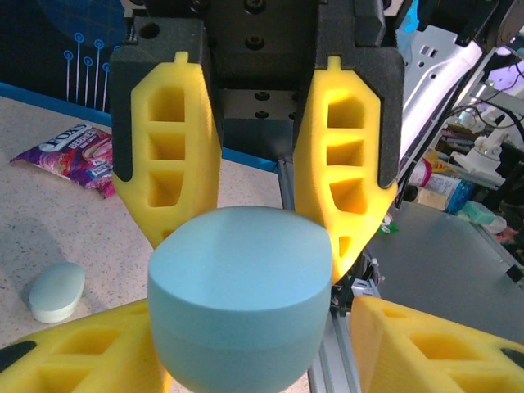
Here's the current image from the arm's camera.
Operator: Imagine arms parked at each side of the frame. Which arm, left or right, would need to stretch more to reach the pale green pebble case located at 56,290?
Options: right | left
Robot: right
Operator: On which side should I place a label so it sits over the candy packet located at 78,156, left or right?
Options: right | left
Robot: left
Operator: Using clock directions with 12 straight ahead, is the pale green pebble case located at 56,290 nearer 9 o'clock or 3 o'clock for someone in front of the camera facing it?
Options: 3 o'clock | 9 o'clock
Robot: 3 o'clock
